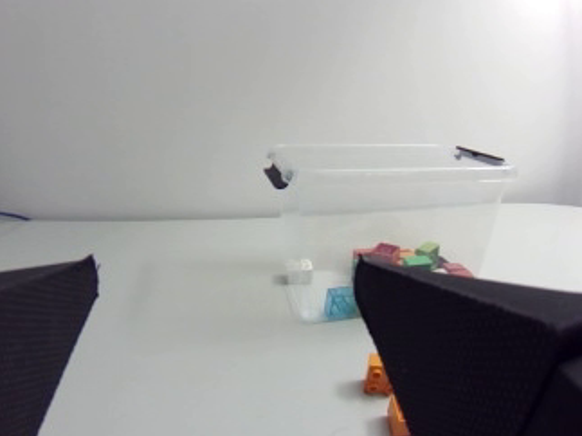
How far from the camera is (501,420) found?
55 millimetres

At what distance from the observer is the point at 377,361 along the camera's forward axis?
1.106 ft

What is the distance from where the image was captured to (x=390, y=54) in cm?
79.7

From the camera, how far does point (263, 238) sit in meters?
0.707

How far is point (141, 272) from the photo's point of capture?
545mm

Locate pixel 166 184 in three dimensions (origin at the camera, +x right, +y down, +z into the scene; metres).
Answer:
(-0.243, -0.063, 0.772)

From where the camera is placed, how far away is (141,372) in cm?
34.7

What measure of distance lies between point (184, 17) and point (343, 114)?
37.0cm

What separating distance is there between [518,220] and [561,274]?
28.9cm

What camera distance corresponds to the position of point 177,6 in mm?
669

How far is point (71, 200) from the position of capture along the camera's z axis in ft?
2.412

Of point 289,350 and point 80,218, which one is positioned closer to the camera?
point 289,350

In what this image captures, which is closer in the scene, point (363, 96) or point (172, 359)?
point (172, 359)

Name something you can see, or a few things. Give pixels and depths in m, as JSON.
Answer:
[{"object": "container", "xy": [386, 195], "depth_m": 0.408}]

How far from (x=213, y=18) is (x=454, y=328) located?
0.758 m

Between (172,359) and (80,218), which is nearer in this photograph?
(172,359)

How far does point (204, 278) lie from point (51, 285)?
1.590ft

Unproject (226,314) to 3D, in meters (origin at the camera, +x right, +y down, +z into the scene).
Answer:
(-0.073, 0.113, 0.464)
